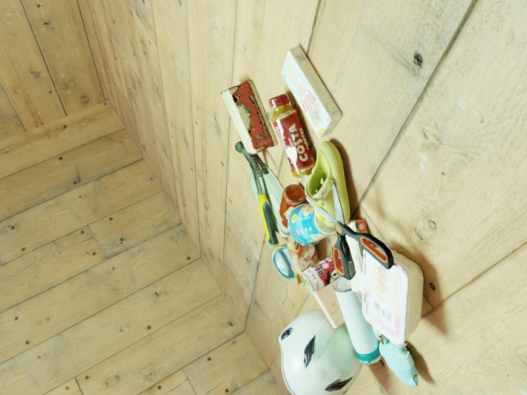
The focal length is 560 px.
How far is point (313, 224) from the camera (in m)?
1.194
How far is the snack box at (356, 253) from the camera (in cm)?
116.5
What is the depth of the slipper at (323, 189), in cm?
112.1
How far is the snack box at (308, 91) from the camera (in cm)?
105.3
